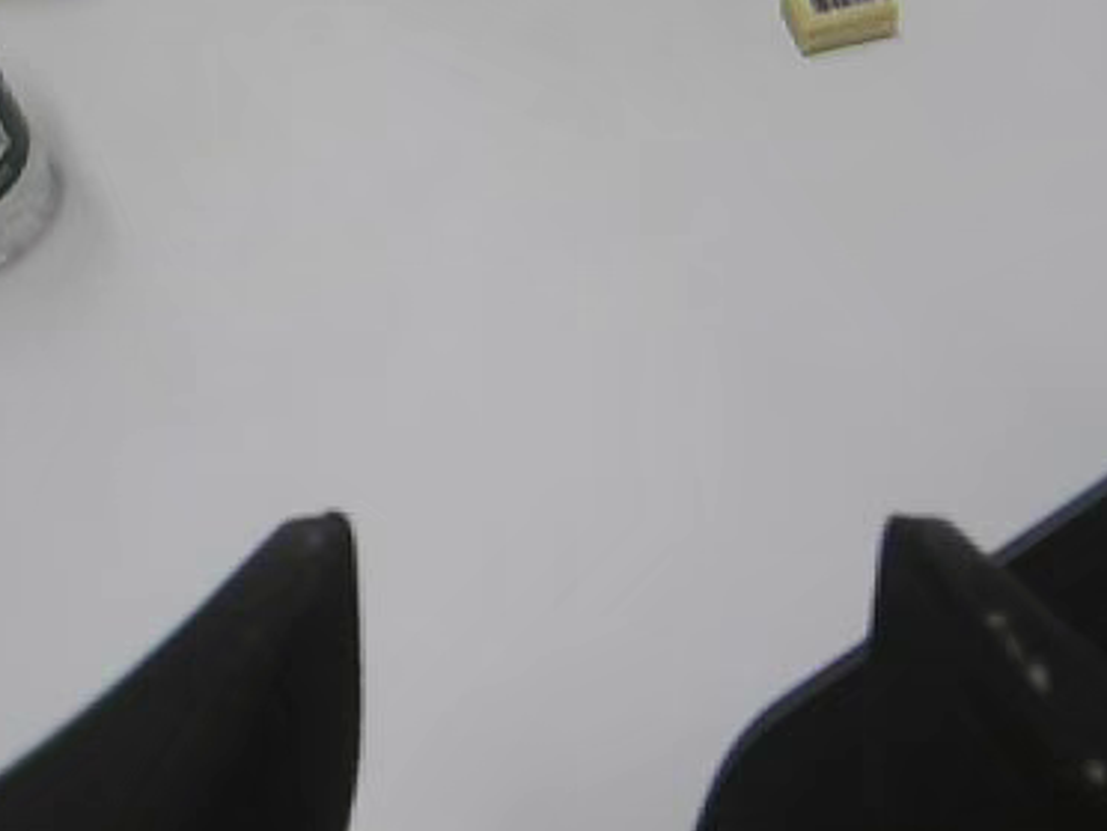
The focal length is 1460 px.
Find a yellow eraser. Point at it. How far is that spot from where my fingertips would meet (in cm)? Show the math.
Where the fingertips would meet: pixel (611, 658), depth ~ 12.0 cm
Yellow eraser: pixel (831, 13), depth ~ 46.6 cm
Forward = object depth - fingertip depth = 46.6 - 12.0 = 34.6 cm
Right of the fingertips ~ 7.8 cm
Down from the fingertips ~ -10.3 cm
Straight-line distance = sqrt(forward**2 + right**2 + down**2) = sqrt(34.6**2 + 7.8**2 + (-10.3)**2) = 36.9 cm
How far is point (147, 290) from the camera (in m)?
0.426
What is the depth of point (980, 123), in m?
0.451
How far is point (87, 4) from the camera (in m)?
0.502
